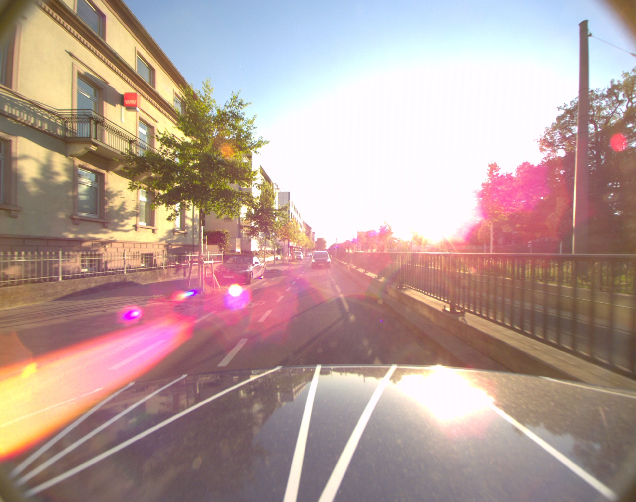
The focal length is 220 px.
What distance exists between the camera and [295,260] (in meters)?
35.5

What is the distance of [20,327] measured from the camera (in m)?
4.62

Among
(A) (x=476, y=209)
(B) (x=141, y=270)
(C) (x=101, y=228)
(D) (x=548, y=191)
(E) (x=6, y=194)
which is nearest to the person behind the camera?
(E) (x=6, y=194)

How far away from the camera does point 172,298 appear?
7461 millimetres

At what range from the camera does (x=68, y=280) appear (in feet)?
26.3

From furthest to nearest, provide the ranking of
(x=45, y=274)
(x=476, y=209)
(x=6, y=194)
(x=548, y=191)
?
1. (x=548, y=191)
2. (x=476, y=209)
3. (x=45, y=274)
4. (x=6, y=194)

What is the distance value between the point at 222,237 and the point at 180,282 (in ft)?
34.9

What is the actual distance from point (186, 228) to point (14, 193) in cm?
860

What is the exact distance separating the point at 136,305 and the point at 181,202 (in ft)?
10.9

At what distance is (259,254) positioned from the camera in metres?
26.8

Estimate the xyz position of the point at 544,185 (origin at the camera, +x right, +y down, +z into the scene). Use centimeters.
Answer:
(3327, -996, 3299)

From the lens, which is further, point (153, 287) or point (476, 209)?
point (476, 209)

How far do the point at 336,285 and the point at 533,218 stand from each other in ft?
161

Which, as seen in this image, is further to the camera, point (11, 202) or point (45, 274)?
point (45, 274)

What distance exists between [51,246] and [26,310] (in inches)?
134

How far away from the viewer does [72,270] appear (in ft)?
27.5

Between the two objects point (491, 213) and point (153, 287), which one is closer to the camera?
point (153, 287)

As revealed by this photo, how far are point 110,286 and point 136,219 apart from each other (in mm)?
4902

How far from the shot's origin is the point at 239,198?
8219 mm

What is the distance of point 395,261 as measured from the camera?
22.1 feet

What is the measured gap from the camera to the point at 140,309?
20.3ft

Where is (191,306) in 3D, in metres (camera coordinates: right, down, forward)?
(-3.84, 1.57, 6.71)

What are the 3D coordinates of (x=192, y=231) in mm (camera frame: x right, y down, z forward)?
(-9230, -1629, 16247)
